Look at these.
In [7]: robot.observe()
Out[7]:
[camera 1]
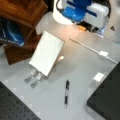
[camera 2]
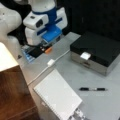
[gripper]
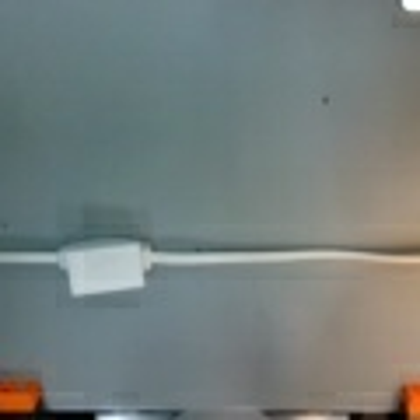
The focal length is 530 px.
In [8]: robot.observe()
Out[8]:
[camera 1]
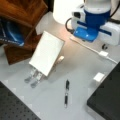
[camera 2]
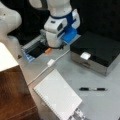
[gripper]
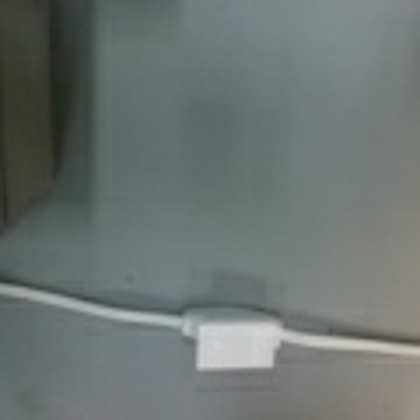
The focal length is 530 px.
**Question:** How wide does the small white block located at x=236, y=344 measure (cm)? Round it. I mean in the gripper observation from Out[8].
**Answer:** 3cm

